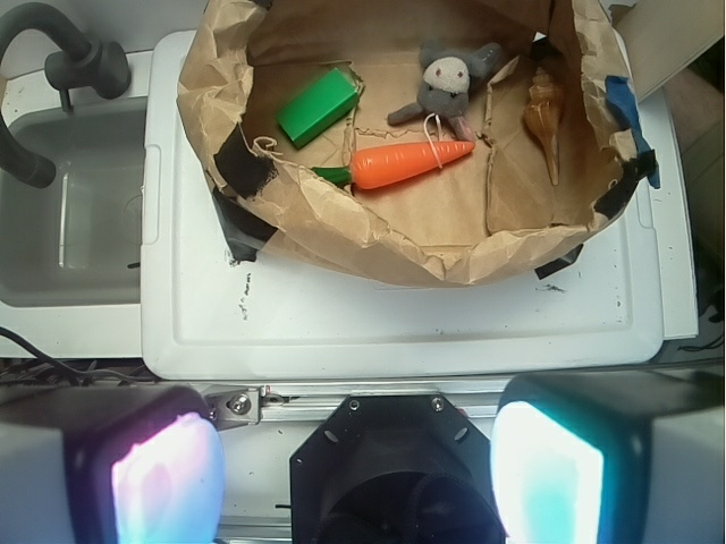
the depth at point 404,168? Point 404,168 has a depth from the camera of 28.3cm.
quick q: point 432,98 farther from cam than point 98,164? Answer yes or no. No.
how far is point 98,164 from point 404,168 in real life A straight line from point 404,168 to point 98,164 would be 28.9cm long.
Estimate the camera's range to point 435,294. The camera sees point 435,294 at a depth of 29.7cm.
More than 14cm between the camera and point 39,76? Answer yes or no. Yes.
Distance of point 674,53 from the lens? From where the picture was taken, point 674,53 is about 24.3cm away.
